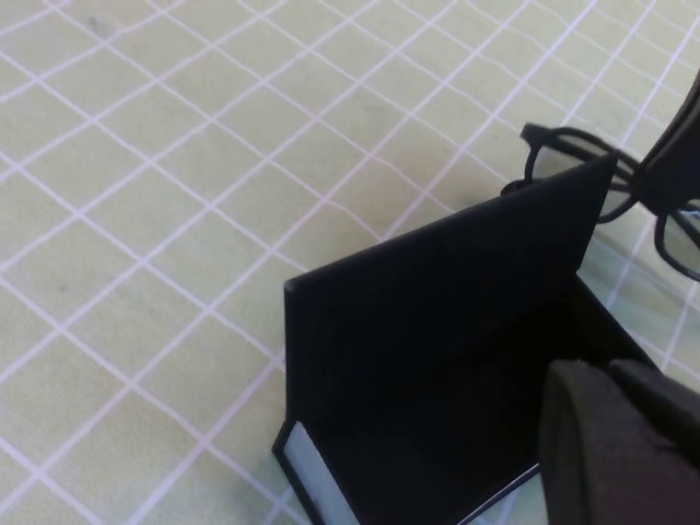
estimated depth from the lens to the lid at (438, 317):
274 mm
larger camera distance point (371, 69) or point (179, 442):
point (371, 69)
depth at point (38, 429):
258 mm
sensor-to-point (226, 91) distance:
404 mm
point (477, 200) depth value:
387 mm
